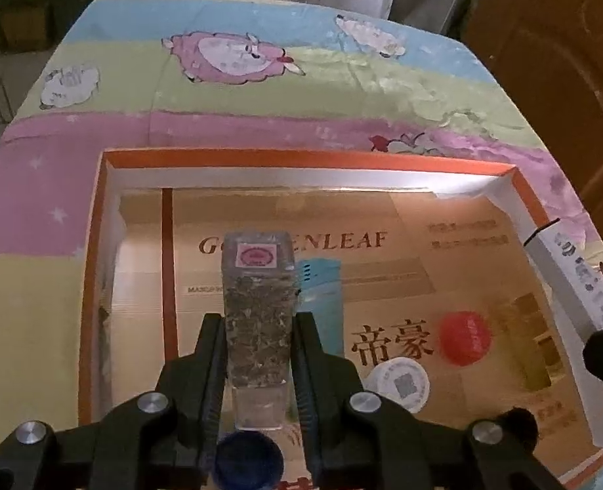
nearer item, the surface at 504,380 vs the surface at 138,48 - The surface at 504,380.
depth to the surface at 195,463 - 6.8 centimeters.
farthest of the surface at 172,157 and the surface at 247,94 - The surface at 247,94.
further back: the surface at 278,309 or the surface at 6,101 - The surface at 6,101.
the surface at 504,380 to the surface at 138,48 straight line - 40.0 centimeters.
